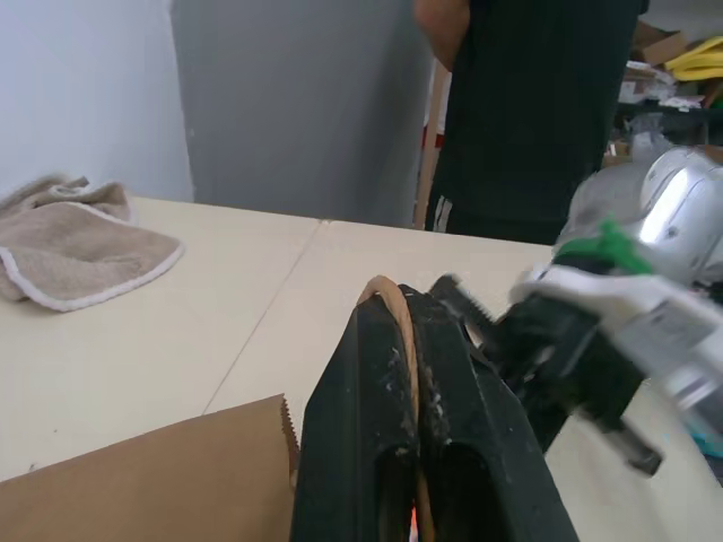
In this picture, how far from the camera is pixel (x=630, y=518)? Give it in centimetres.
29.6

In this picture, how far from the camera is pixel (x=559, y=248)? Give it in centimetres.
24.3

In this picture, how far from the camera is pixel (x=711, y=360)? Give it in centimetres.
15.0

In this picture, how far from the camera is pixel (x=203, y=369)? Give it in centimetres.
39.5

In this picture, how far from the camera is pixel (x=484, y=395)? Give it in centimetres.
6.3

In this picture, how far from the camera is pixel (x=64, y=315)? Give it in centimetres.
45.1

